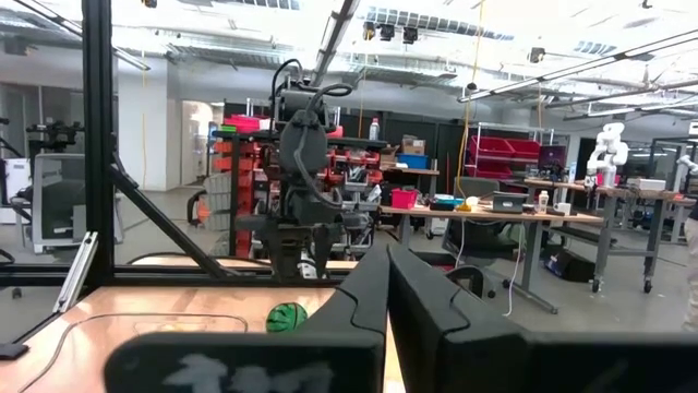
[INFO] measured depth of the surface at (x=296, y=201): 0.5 m.
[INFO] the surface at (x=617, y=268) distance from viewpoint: 4.4 m.
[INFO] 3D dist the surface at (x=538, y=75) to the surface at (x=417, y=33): 2.0 m.
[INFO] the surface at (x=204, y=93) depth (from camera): 5.2 m.
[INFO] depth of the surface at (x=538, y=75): 5.1 m.
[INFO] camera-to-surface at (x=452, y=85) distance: 5.3 m.
